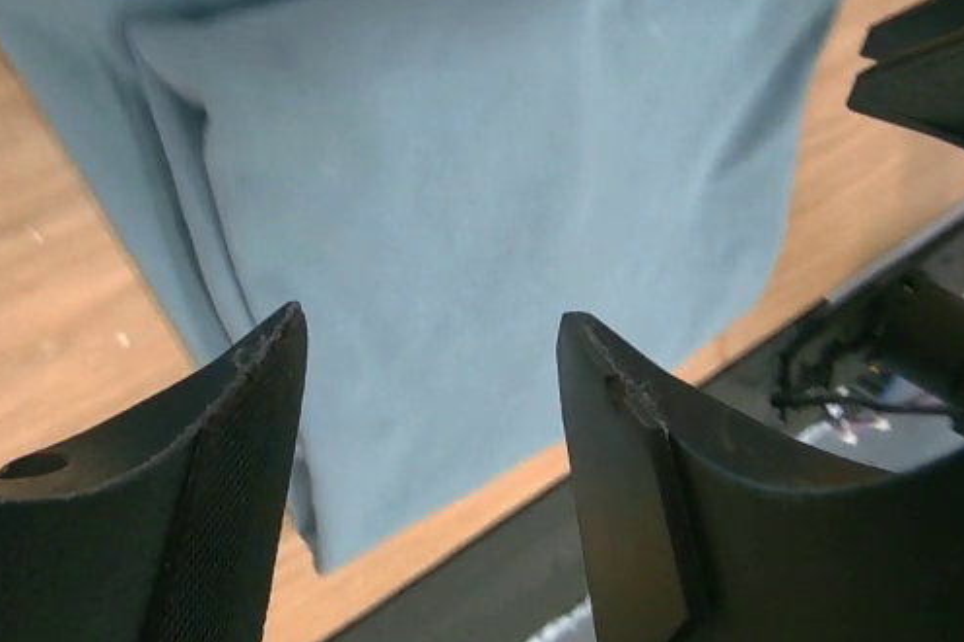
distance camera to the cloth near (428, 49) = 0.195 m.
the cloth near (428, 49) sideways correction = 0.003 m left.
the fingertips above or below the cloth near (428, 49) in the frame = Below.
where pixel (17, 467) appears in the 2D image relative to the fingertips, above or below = Below.
